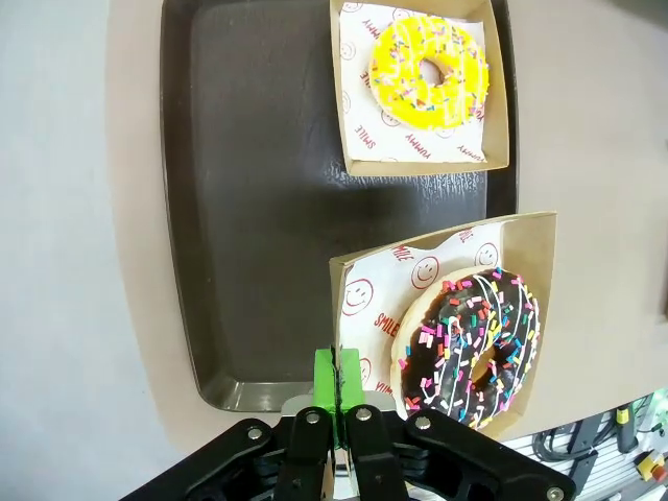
Q: Which of point [52, 387] and the shallow brown cardboard box seen at [526, 242] is at the front, depth-wise?
a. the shallow brown cardboard box seen at [526, 242]
b. point [52, 387]
A: a. the shallow brown cardboard box seen at [526, 242]
Q: What depth would a depth sensor at the camera report for point [39, 276]?
a. 32.2 cm
b. 69.2 cm
A: a. 32.2 cm
Q: What's the range from the camera to point [421, 188]?
a. 54.9 cm
b. 17.2 cm
c. 30.7 cm
d. 98.1 cm
A: c. 30.7 cm
Q: Which object lies further away from the lens, point [54, 262] or point [382, 475]?
a. point [54, 262]
b. point [382, 475]
A: a. point [54, 262]
